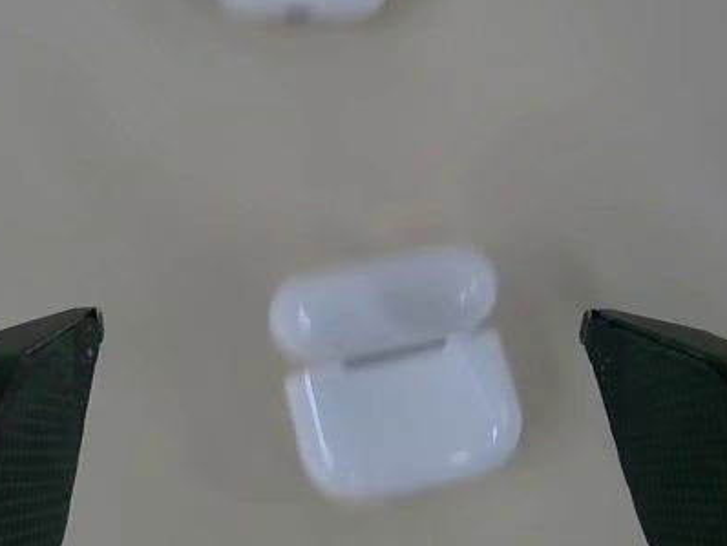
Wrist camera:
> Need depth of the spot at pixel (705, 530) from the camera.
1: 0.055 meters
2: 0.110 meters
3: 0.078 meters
3
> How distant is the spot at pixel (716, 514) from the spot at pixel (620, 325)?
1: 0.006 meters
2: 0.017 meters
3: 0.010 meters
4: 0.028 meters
4
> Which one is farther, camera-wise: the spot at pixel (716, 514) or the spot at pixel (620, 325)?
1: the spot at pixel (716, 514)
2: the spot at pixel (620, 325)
2
